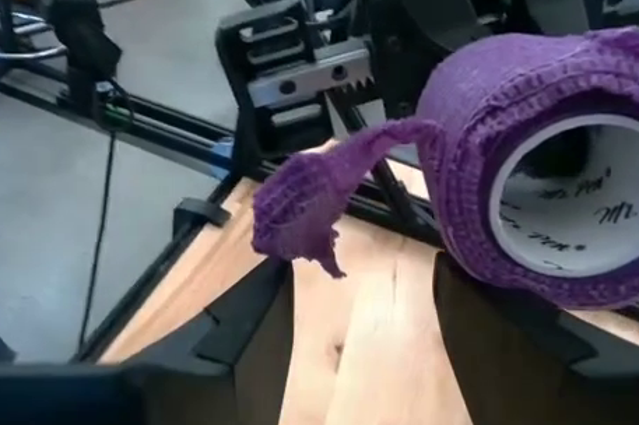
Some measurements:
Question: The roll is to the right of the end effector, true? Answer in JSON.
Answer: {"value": true}

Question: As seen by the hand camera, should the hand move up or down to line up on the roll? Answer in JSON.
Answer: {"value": "up"}

